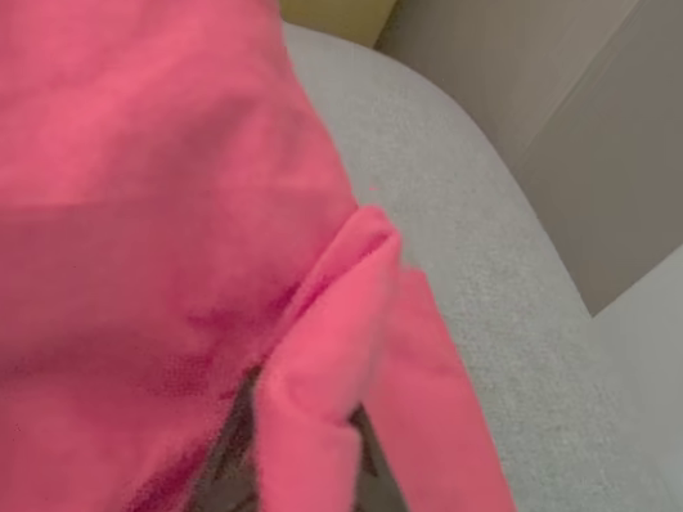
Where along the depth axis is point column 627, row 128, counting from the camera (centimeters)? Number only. 41.6
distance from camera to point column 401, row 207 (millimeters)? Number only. 291
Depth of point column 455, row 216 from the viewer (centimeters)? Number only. 30.4
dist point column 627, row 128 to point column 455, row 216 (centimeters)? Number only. 17.6
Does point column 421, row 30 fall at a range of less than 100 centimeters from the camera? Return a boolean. true
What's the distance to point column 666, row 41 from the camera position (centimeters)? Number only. 36.9
